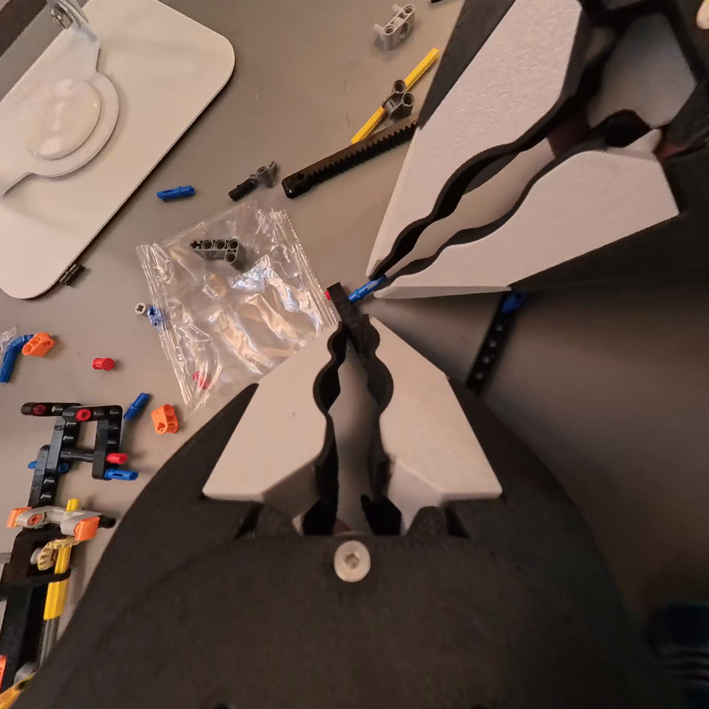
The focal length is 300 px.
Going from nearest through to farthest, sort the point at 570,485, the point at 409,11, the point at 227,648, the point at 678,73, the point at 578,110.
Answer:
the point at 227,648, the point at 678,73, the point at 578,110, the point at 570,485, the point at 409,11

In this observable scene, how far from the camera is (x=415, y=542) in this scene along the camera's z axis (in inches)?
2.02

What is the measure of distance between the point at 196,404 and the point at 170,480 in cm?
10.8

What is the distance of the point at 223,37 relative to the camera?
0.20 meters

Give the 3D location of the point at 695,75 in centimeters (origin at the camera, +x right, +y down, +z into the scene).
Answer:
(7.1, -5.8, 6.2)

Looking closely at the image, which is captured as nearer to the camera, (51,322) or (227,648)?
(227,648)

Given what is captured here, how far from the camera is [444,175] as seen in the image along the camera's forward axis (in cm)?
9.6

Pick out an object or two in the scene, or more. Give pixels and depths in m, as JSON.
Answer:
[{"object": "bag", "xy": [237, 303], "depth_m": 0.169}, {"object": "toothed bar", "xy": [345, 161], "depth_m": 0.165}, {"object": "rounded board", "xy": [126, 126], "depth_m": 0.206}, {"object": "thin stick", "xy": [423, 65], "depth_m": 0.169}, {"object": "bench", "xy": [314, 96], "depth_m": 0.185}]

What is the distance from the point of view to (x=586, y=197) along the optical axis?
78 millimetres

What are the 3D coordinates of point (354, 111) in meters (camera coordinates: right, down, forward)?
(0.000, -0.145, 0.178)

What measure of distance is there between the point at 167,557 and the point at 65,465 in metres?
0.17

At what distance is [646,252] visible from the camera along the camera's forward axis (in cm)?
7.6

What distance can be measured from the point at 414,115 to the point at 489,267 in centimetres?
11.7

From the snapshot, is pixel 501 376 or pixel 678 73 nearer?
pixel 678 73

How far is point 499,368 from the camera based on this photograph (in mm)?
138

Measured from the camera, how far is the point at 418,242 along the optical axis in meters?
0.15

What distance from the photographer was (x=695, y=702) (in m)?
0.09

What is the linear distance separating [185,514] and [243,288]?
134 millimetres
